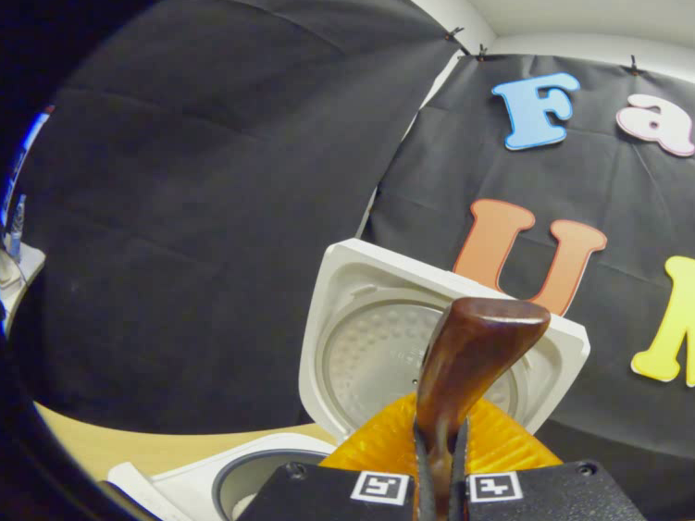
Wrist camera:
measured depth of the spot at x=369, y=76	77.7 cm
the dark brown wooden spoon near x=471, y=353 depth (from camera)	7.4 cm
the spot at x=343, y=246 observed depth	25.7 cm
